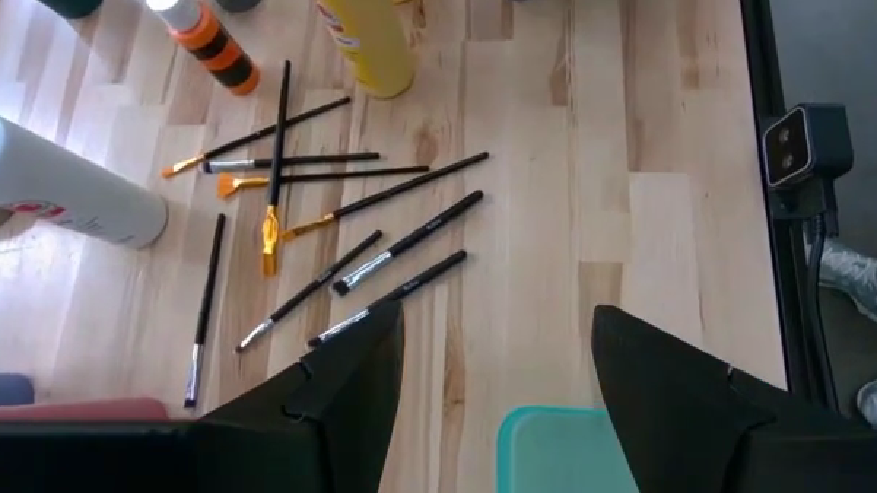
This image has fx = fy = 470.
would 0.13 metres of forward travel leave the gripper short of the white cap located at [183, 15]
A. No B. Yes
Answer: B.
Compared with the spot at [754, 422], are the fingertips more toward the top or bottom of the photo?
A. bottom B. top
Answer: B.
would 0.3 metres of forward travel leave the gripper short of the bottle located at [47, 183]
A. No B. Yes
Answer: A.
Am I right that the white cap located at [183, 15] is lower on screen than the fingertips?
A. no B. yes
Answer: A.
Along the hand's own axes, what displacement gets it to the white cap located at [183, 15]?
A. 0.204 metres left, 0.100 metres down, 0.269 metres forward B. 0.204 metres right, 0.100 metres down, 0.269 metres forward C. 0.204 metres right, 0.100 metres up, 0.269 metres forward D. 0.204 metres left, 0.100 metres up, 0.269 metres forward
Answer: D.
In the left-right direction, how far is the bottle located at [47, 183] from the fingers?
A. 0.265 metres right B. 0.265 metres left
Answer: B.
